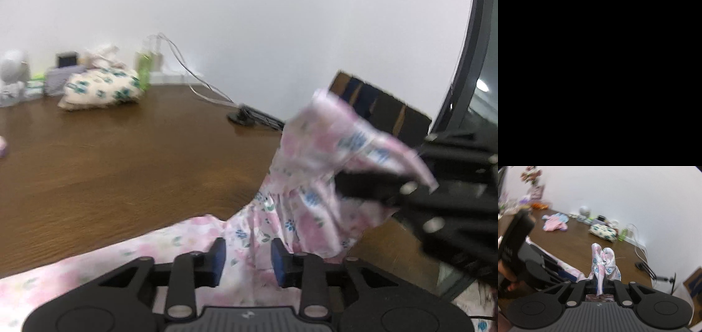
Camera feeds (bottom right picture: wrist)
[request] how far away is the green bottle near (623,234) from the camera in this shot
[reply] Around 25.1 inches.
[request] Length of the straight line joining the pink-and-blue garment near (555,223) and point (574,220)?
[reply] Around 9.2 inches.
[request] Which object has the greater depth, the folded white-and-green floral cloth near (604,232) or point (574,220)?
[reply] Point (574,220).
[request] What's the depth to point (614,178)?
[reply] Around 22.1 inches.
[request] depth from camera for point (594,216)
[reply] Around 29.2 inches.
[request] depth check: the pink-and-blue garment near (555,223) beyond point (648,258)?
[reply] No.
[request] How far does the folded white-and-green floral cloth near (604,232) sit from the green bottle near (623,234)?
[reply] Around 6.7 inches.
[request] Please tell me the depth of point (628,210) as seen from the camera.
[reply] Around 25.0 inches.
